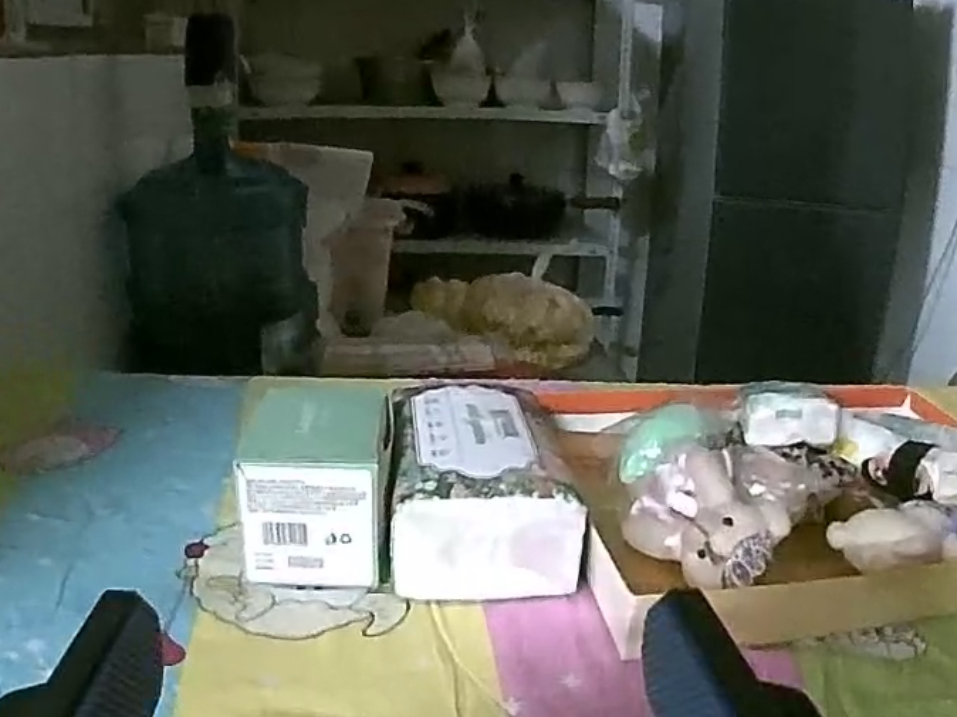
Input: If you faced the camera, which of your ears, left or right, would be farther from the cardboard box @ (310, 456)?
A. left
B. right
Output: A
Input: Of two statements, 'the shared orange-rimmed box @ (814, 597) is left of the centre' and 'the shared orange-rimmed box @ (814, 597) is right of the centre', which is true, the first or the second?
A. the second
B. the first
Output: A
